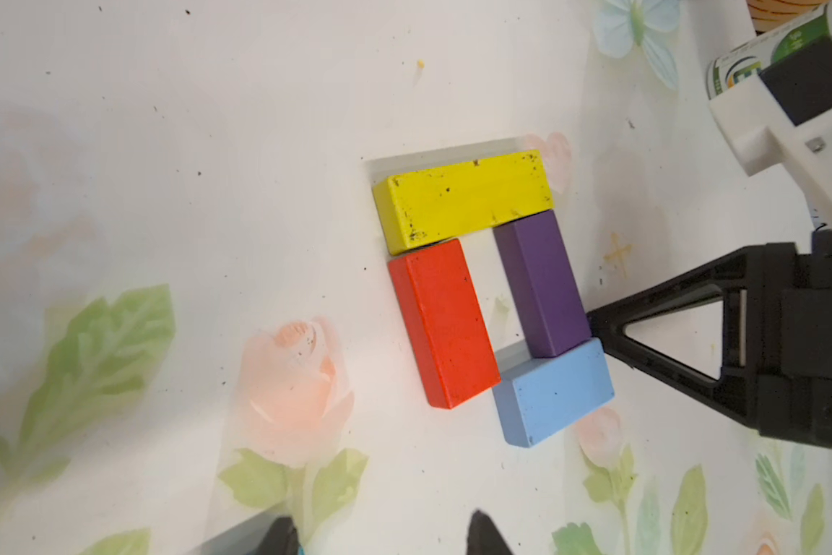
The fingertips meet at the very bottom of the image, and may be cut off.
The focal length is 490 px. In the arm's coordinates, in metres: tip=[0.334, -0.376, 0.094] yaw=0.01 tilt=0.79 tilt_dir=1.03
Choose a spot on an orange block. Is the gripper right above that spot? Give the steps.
Orange block: at (432, 282)
Going straight down, the gripper lands at: (272, 466)
Gap right in the picture ≈ 0.059 m
Gap up in the picture ≈ 0.063 m
Picture right, in the arm's axes = (cos(yaw), sin(yaw)) = (cos(0.01), sin(0.01)) = (1.000, 0.010)
Picture up, in the arm's axes = (-sin(yaw), cos(yaw)) = (-0.010, 1.000)
Move = gap right · picture right + gap up · picture up = 0.059 · (1.000, 0.010) + 0.063 · (-0.010, 1.000) = (0.058, 0.064) m
Target = tip + move = (0.334, -0.376) + (0.058, 0.064) = (0.392, -0.312) m
Distance to move = √(0.058² + 0.064²) = 0.086 m
Lined up (within 0.02 m)? 0.086 ≥ 0.02, so no
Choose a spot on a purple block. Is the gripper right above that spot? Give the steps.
Purple block: at (553, 319)
Going straight down, the gripper lands at: (272, 466)
Gap right in the picture ≈ 0.125 m
Gap up in the picture ≈ 0.052 m
Picture right, in the arm's axes = (cos(yaw), sin(yaw)) = (cos(0.01), sin(0.01)) = (1.000, 0.010)
Picture up, in the arm's axes = (-sin(yaw), cos(yaw)) = (-0.010, 1.000)
Move = gap right · picture right + gap up · picture up = 0.125 · (1.000, 0.010) + 0.052 · (-0.010, 1.000) = (0.124, 0.053) m
Target = tip + move = (0.334, -0.376) + (0.124, 0.053) = (0.458, -0.323) m
Distance to move = √(0.124² + 0.053²) = 0.135 m
Lined up (within 0.02 m)? 0.135 ≥ 0.02, so no
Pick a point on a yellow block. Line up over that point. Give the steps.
Yellow block: at (447, 201)
Going straight down, the gripper lands at: (272, 466)
Gap right in the picture ≈ 0.068 m
Gap up in the picture ≈ 0.096 m
Picture right, in the arm's axes = (cos(yaw), sin(yaw)) = (cos(0.01), sin(0.01)) = (1.000, 0.010)
Picture up, in the arm's axes = (-sin(yaw), cos(yaw)) = (-0.010, 1.000)
Move = gap right · picture right + gap up · picture up = 0.068 · (1.000, 0.010) + 0.096 · (-0.010, 1.000) = (0.067, 0.097) m
Target = tip + move = (0.334, -0.376) + (0.067, 0.097) = (0.401, -0.279) m
Distance to move = √(0.067² + 0.097²) = 0.118 m
Lined up before moving (within 0.02 m)? 0.118 ≥ 0.02, so no
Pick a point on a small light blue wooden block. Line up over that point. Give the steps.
Small light blue wooden block: at (553, 391)
Going straight down, the gripper lands at: (272, 466)
Gap right in the picture ≈ 0.122 m
Gap up in the picture ≈ 0.021 m
Picture right, in the arm's axes = (cos(yaw), sin(yaw)) = (cos(0.01), sin(0.01)) = (1.000, 0.010)
Picture up, in the arm's axes = (-sin(yaw), cos(yaw)) = (-0.010, 1.000)
Move = gap right · picture right + gap up · picture up = 0.122 · (1.000, 0.010) + 0.021 · (-0.010, 1.000) = (0.122, 0.022) m
Target = tip + move = (0.334, -0.376) + (0.122, 0.022) = (0.456, -0.354) m
Distance to move = √(0.122² + 0.022²) = 0.124 m
Lined up before moving (within 0.02 m)? 0.124 ≥ 0.02, so no
